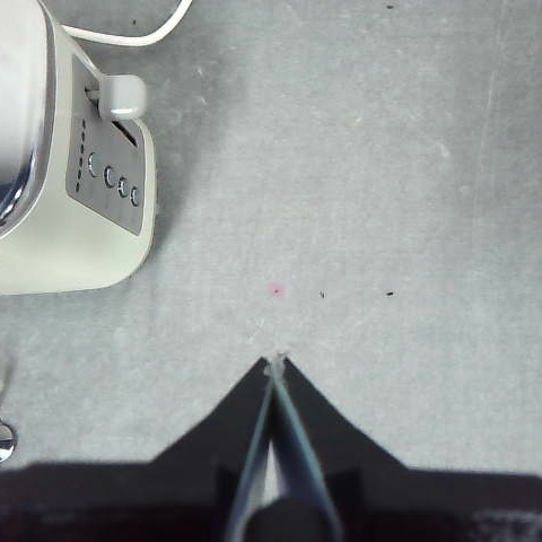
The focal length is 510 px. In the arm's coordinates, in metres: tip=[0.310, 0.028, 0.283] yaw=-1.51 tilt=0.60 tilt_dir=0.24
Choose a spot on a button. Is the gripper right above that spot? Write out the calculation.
Button: at (108, 168)
Spot straight below the gripper: (320, 377)
Error right in the picture ~ -0.128 m
Error up in the picture ~ 0.126 m
Picture right, in the arm's axes = (cos(yaw), sin(yaw)) = (cos(-1.51), sin(-1.51)) = (0.061, -0.998)
Picture up, in the arm's axes = (-sin(yaw), cos(yaw)) = (0.998, 0.061)
Move = error right * picture right + error up * picture up = -0.128 * (0.061, -0.998) + 0.126 * (0.998, 0.061) = (0.118, 0.135) m
Goal = tip + move = (0.310, 0.028) + (0.118, 0.135) = (0.428, 0.163) m
Distance to move = sqrt(0.118**2 + 0.135**2) = 0.179 m
Lined up (within 0.02 m)? 0.179 >= 0.02, so no
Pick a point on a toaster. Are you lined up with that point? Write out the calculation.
Toaster: at (33, 163)
Spot straight below the gripper: (320, 377)
Error right in the picture ~ -0.134 m
Error up in the picture ~ 0.100 m
Picture right, in the arm's axes = (cos(yaw), sin(yaw)) = (cos(-1.51), sin(-1.51)) = (0.061, -0.998)
Picture up, in the arm's axes = (-sin(yaw), cos(yaw)) = (0.998, 0.061)
Move = error right * picture right + error up * picture up = -0.134 * (0.061, -0.998) + 0.100 * (0.998, 0.061) = (0.092, 0.140) m
Goal = tip + move = (0.310, 0.028) + (0.092, 0.140) = (0.402, 0.168) m
Distance to move = sqrt(0.092**2 + 0.140**2) = 0.168 m
Lined up (within 0.02 m)? 0.168 >= 0.02, so no
